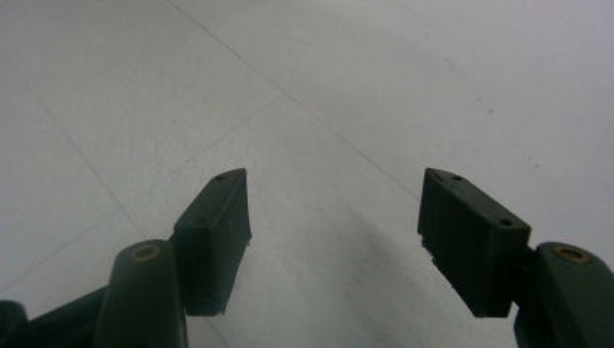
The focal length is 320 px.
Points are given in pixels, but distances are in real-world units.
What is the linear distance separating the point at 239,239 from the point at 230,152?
0.066 metres

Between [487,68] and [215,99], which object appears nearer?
[215,99]

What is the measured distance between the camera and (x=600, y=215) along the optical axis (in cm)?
14.1

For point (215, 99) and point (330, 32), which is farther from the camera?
point (330, 32)

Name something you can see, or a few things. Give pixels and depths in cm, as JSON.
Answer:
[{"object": "bare worktop", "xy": [304, 93], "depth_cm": 16.7}]

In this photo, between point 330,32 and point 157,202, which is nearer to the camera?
point 157,202

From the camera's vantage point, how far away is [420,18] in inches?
8.01

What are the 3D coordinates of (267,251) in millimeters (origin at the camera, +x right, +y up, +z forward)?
(-16, -31, 126)

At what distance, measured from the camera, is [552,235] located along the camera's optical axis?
135mm

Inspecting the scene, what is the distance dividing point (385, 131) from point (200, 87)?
0.099 meters

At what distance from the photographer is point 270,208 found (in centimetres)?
13.5

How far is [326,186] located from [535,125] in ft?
0.388

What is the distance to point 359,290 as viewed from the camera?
121 millimetres

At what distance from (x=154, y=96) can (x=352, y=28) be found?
0.123 meters

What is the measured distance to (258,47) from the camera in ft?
0.599

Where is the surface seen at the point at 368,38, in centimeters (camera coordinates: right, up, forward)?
(3.8, 8.2, 19.1)

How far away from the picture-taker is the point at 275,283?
0.395 feet

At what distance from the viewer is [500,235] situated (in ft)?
0.212
